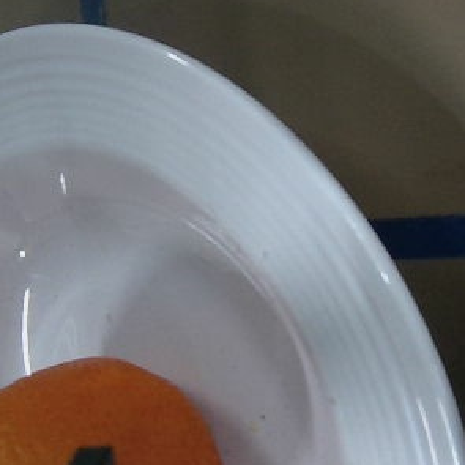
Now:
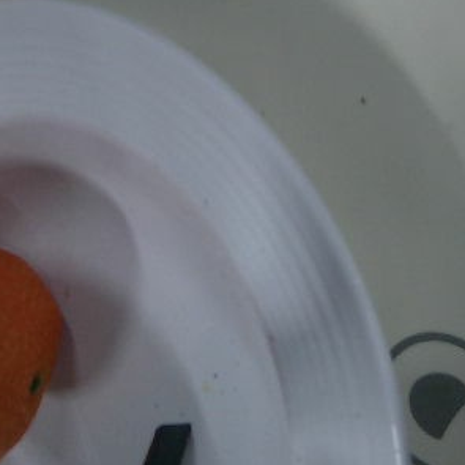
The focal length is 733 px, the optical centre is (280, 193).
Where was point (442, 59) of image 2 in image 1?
out of view
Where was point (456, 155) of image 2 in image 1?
out of view
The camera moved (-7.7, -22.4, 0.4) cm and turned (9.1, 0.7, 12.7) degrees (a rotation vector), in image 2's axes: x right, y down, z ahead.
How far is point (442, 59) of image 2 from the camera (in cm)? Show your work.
Match in image 1: out of view, so can't triangulate
Estimated depth ≈ 16.7 cm
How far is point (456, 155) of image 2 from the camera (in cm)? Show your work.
Match in image 1: out of view, so can't triangulate
Estimated depth ≈ 16.7 cm
